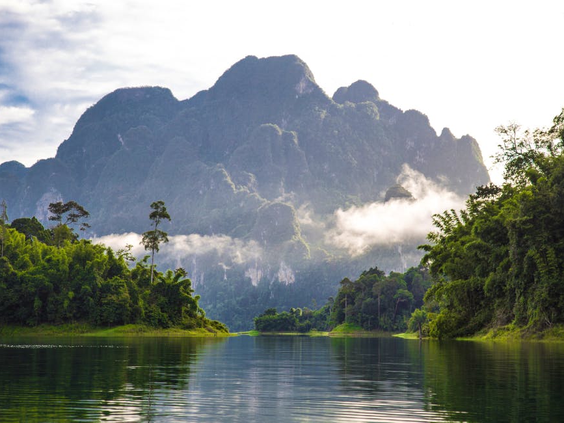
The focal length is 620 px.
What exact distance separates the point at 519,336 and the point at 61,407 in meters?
53.7

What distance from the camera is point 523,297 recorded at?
2395 inches

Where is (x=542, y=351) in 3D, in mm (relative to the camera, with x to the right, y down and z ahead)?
(17157, 9201, 40505)

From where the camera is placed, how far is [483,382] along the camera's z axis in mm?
20580

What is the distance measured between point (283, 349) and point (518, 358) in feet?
84.8

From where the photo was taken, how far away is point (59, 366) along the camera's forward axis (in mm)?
27115

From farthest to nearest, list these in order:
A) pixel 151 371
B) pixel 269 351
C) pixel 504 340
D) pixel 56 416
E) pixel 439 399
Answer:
pixel 504 340 → pixel 269 351 → pixel 151 371 → pixel 439 399 → pixel 56 416

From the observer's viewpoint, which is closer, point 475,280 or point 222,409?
point 222,409

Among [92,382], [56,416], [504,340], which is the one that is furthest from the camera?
[504,340]

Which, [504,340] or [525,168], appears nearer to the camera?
[504,340]

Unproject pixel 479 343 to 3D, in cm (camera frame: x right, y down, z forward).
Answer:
(1836, 1229, 5711)

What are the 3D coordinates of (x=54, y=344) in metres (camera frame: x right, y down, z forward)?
(-20.42, 11.97, 56.00)

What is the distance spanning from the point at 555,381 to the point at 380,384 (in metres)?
5.96

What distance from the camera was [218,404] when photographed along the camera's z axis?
15951mm

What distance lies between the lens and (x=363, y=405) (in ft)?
51.7

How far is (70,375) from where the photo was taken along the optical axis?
75.8 ft

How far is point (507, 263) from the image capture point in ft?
213

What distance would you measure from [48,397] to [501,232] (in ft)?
194

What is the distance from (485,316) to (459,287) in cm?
441

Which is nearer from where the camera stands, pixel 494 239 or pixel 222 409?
pixel 222 409

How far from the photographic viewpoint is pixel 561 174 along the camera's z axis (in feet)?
188

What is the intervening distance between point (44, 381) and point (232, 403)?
796 centimetres

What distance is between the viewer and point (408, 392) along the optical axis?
18.5 metres
